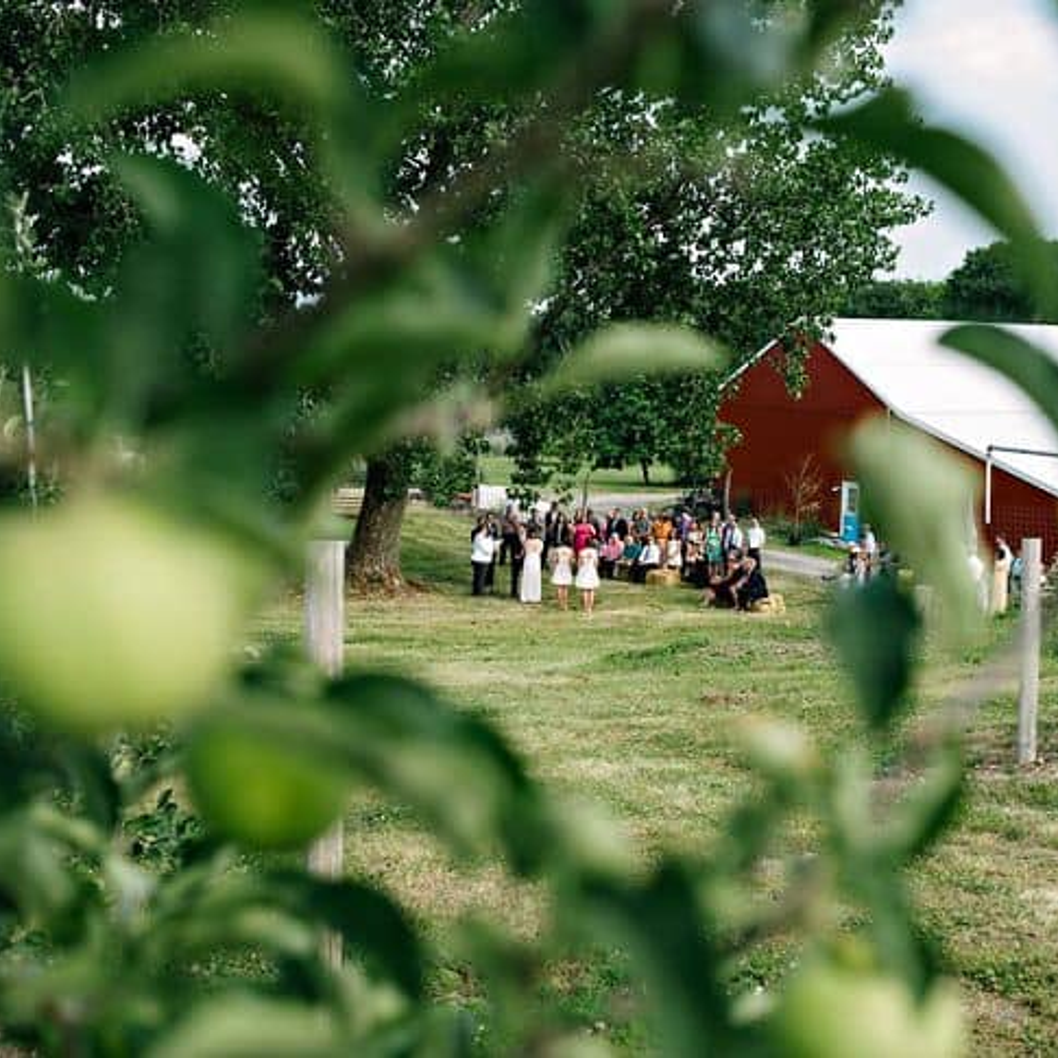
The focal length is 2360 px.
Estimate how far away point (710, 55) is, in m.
0.596
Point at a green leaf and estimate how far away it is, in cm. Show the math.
Position in the image: (221, 68)
Edges: (70, 83), (343, 55)
Span in the image = √((343 − 70)² + (83 − 55)²) = 274 px
Physical span ≈ 6.8 cm
Distance from the camera = focal length × physical span ÷ span in the image = 2360 × 6.8 ÷ 274 = 58.6 cm
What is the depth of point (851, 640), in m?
0.600
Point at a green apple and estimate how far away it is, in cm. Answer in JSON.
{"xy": [103, 609], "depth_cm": 57.4}
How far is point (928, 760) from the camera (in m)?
0.603
